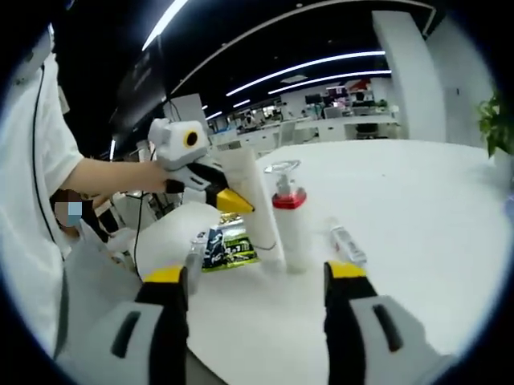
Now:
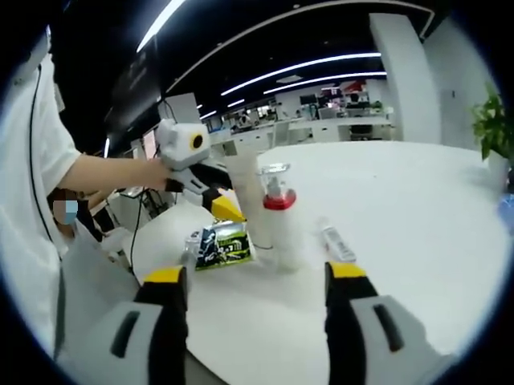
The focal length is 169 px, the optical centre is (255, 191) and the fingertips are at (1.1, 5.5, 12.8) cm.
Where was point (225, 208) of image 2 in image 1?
[232, 202]
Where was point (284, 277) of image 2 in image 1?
[292, 278]
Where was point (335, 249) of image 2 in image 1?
[345, 249]
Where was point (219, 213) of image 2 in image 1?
[225, 207]
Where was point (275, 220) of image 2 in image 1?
[284, 220]
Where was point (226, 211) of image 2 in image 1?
[232, 205]
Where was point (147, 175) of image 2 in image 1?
[147, 176]
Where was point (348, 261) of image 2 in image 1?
[358, 261]
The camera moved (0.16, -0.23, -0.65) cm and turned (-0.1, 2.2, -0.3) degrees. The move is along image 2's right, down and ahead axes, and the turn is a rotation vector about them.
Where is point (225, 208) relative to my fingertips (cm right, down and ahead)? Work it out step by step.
Match in image 1: (232, 202)
Lens distortion: small
Corrected for the turn = (232, 202) rotated by (0.1, -2.2, 0.3) degrees = (225, 202)
Disparity in y = 202 - 208 = -6 px, too small to triangulate
Estimated depth ≈ 22.8 cm
Right of the camera = (x - centre x) · depth / focal length = (225 - 255) · 22.8 / 169 = -4.0 cm
Down from the camera = (y - centre y) · depth / focal length = (208 - 191) · 22.8 / 169 = 2.3 cm
Offset = (right, down, depth) - fingertips = (-4.0, 2.3, 22.8) - (1.1, 5.5, 12.8) = (-5.1, -3.2, 10.0) cm
Between the fingers? no
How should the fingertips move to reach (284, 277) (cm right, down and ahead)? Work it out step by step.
Match in image 1: (292, 278)
Lens distortion: too large to triangulate
Estimated depth ≈ 23.6 cm
Right of the camera ≈ 4.6 cm
Down from the camera ≈ 13.5 cm
Offset = (right, down, depth) - fingertips = (4.6, 13.5, 23.6) - (1.1, 5.5, 12.8) = (3.5, 8.0, 10.8) cm
Between the fingers? no
